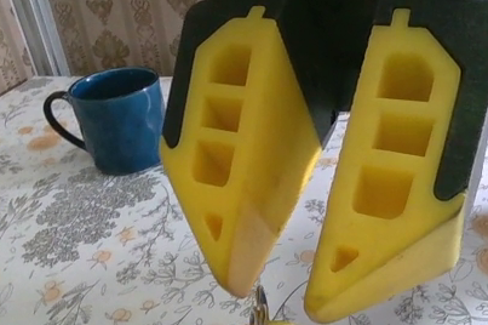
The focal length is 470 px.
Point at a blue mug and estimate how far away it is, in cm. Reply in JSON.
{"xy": [118, 102], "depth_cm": 42.9}
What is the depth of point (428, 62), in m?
0.094
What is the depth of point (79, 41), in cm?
79.0
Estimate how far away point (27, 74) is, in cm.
78.0
